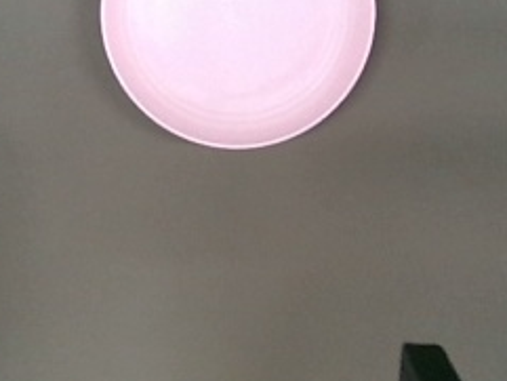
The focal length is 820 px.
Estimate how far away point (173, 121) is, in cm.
61.9
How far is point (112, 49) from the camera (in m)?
0.60
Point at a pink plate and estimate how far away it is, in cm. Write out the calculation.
Pixel: (238, 3)
Opposite edges: (102, 12), (373, 12)
Size in pixels = 373 − 102 = 271 px
Actual size ≈ 19.9 cm
Distance from the camera = focal length × actual size ÷ size in pixels = 820 × 19.9 ÷ 271 = 60.2 cm
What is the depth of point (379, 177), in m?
0.64
